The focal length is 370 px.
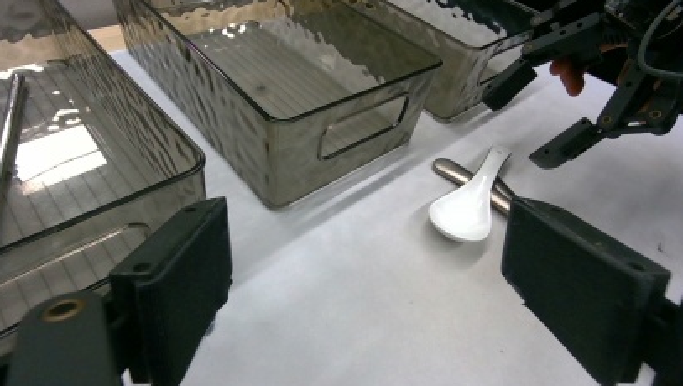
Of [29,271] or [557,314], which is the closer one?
[557,314]

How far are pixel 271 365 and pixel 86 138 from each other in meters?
0.214

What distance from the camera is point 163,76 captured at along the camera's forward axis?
0.302 metres

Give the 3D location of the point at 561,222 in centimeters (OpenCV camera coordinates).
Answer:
(4.8, 0.6, 8.0)

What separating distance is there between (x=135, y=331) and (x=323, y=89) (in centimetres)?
31.7

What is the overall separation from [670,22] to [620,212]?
15.5cm

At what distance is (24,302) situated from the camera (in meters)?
0.181

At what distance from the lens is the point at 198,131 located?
0.952 ft

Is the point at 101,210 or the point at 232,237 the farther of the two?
the point at 232,237

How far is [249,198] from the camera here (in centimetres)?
25.3

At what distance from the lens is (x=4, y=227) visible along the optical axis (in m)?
0.208

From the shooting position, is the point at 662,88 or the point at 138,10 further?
the point at 138,10

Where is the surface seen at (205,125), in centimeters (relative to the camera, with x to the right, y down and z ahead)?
(-10.2, -5.1, 27.2)

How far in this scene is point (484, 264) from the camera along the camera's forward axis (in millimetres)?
246

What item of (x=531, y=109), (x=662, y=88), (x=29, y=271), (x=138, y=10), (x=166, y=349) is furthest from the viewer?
(x=531, y=109)

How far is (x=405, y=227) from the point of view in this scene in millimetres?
258

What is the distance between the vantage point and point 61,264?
19.8 cm

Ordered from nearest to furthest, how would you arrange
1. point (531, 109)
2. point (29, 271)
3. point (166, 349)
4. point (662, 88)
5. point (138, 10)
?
point (166, 349) < point (29, 271) < point (662, 88) < point (138, 10) < point (531, 109)

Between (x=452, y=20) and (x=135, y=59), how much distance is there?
1.201 ft

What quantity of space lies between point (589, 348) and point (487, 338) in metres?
0.153

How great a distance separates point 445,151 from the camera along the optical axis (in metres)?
0.324

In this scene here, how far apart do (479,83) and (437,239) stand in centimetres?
17.8

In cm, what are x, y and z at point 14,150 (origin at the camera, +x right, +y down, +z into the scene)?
(-22.4, -2.9, 24.6)
